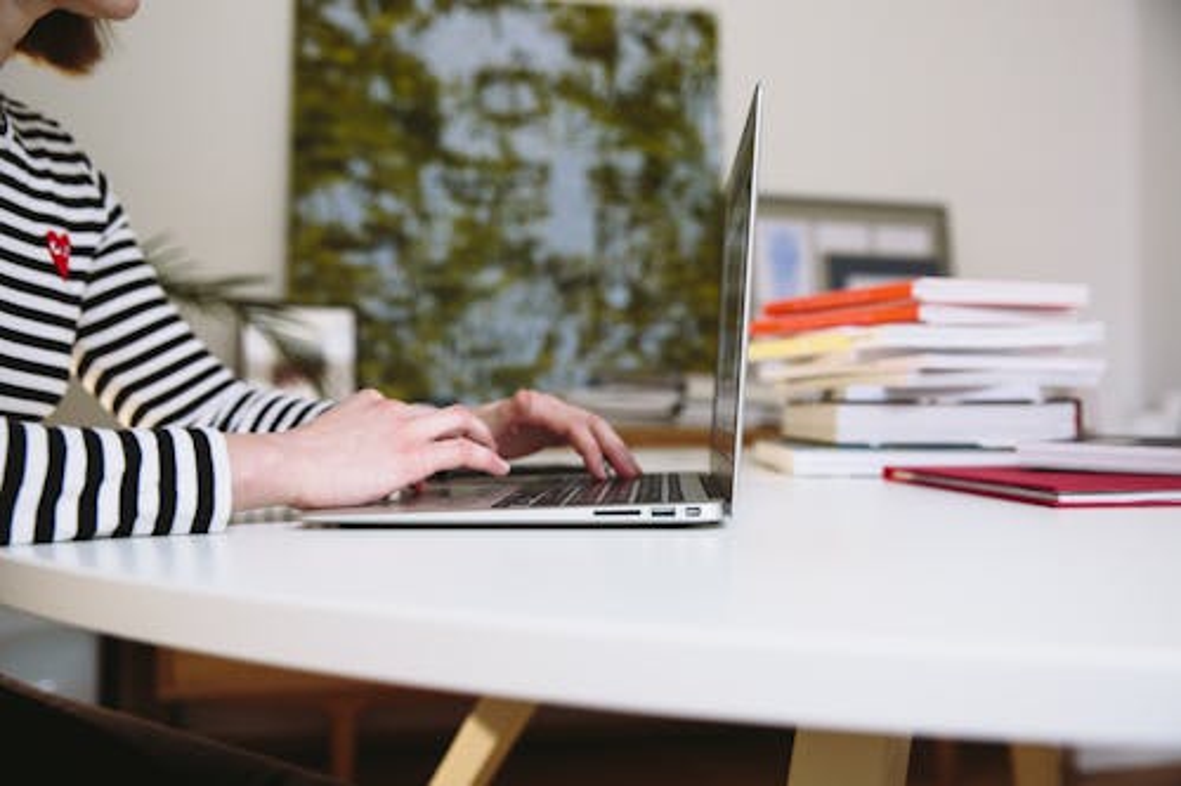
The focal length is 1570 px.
Who's closer to the camera, the book at [927, 341] or the laptop keyboard at [598, 492]?

the laptop keyboard

What size is the book at [927, 341] along its longest edge?

9.0 inches

